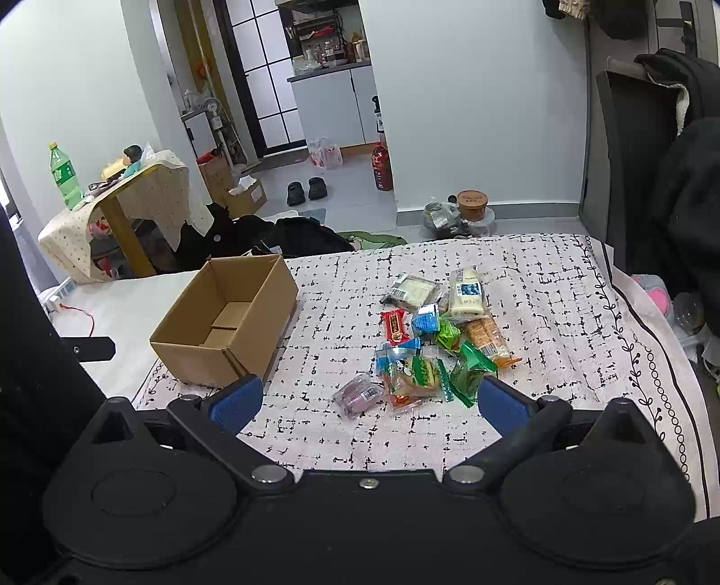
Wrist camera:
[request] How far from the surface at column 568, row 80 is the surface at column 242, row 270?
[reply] roughly 145.0 cm
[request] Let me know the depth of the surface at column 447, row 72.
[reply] roughly 113.3 cm
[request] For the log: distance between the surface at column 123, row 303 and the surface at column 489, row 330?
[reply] roughly 85.3 cm
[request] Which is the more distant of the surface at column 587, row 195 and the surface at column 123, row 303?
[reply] the surface at column 587, row 195
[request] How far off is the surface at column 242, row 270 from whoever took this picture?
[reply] roughly 55.1 cm
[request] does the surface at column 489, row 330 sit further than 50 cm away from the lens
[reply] no
